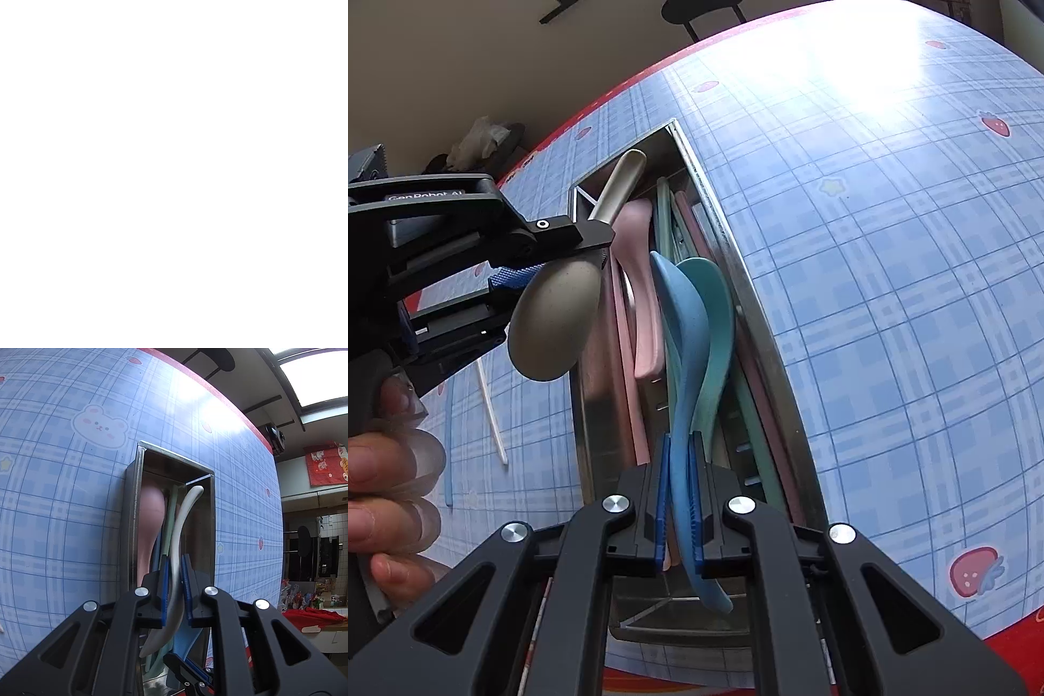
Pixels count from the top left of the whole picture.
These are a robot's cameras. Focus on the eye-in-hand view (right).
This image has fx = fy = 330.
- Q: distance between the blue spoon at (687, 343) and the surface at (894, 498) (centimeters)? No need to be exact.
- 11 cm
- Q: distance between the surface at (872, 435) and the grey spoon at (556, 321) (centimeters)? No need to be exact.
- 14 cm
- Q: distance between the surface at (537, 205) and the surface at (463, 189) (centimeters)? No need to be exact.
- 28 cm
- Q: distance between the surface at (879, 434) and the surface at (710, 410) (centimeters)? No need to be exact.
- 7 cm
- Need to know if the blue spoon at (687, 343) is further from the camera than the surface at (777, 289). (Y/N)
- N
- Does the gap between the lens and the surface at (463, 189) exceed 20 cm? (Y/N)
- N
